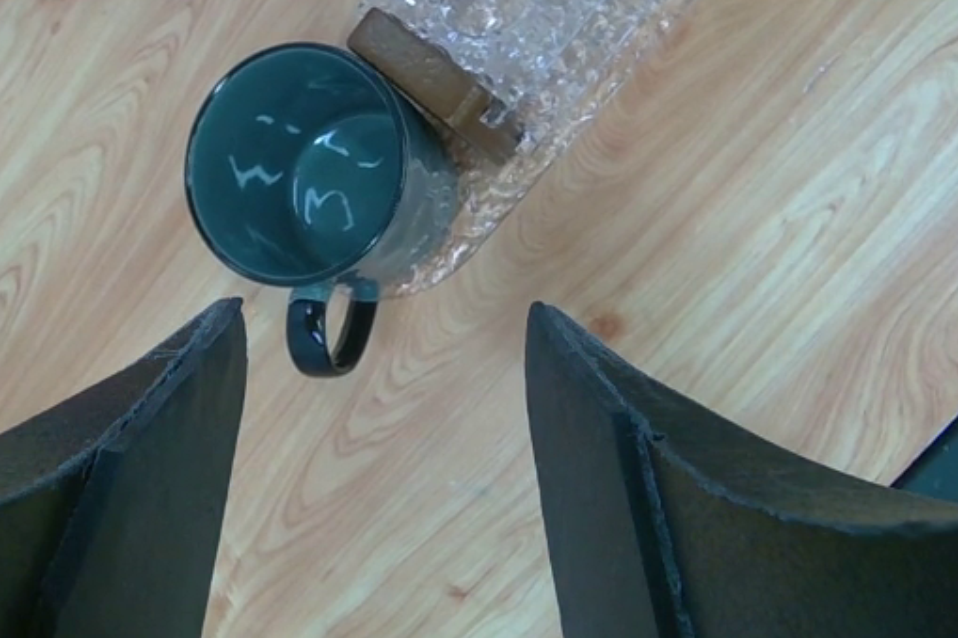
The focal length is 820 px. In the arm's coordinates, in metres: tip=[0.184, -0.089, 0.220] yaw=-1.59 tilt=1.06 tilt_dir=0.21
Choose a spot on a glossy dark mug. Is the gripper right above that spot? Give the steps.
Glossy dark mug: at (319, 174)
Going straight down, the gripper lands at: (568, 322)
Error right in the image ≈ -0.111 m
Error up in the image ≈ 0.067 m
Image right, in the arm's axes = (cos(yaw), sin(yaw)) = (cos(-1.59), sin(-1.59)) = (-0.019, -1.000)
Image up, in the arm's axes = (-sin(yaw), cos(yaw)) = (1.000, -0.019)
Move = error right · image right + error up · image up = -0.111 · (-0.019, -1.000) + 0.067 · (1.000, -0.019) = (0.069, 0.110) m
New position = tip + move = (0.184, -0.089) + (0.069, 0.110) = (0.253, 0.021) m
Length of the move = √(0.069² + 0.110²) = 0.130 m
Lined up (within 0.02 m)? 0.130 ≥ 0.02, so no
